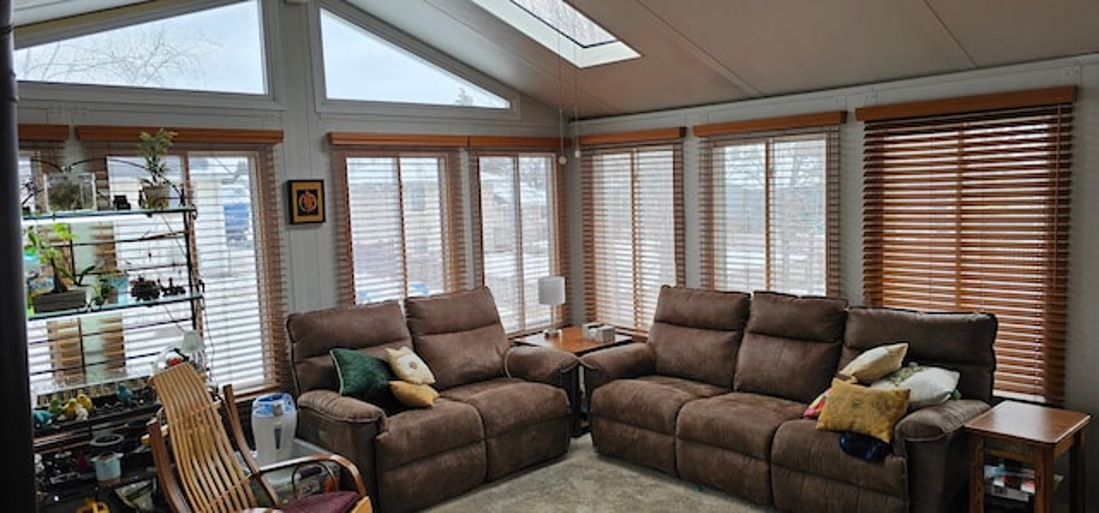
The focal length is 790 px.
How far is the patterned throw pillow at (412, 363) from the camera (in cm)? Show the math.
Opposite edges: (389, 348), (426, 385)
True size ≈ 30.6 cm
Apparent size = √((426 − 389)² + (385 − 348)²) = 52 px
Distance from the camera = focal length × true size ÷ apparent size = 790 × 30.6 ÷ 52 = 464.9 cm
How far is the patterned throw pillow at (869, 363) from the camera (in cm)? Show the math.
Opposite edges: (838, 378), (908, 343)
True size ≈ 38.6 cm
Apparent size = √((908 − 838)² + (378 − 343)²) = 78 px
Distance from the camera = focal length × true size ÷ apparent size = 790 × 38.6 ÷ 78 = 390.9 cm
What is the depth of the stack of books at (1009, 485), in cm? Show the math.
Opposite edges: (984, 478), (1034, 487)
True size ≈ 22.4 cm
Apparent size = √((1034 − 984)² + (487 − 478)²) = 51 px
Distance from the camera = focal length × true size ÷ apparent size = 790 × 22.4 ÷ 51 = 347.0 cm
